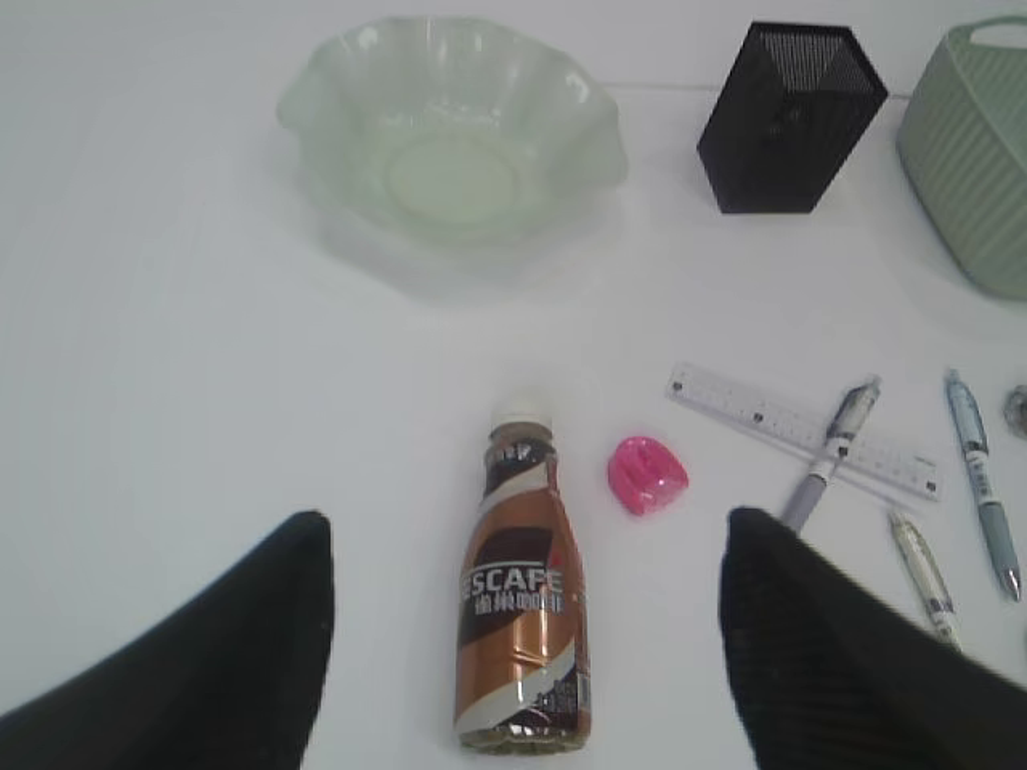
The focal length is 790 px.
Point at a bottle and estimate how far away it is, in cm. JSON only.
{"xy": [522, 645], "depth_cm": 32.3}
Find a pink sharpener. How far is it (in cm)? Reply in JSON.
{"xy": [647, 477], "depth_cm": 42.3}
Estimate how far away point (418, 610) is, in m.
0.381
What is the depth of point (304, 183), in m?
0.517
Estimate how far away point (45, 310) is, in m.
0.437
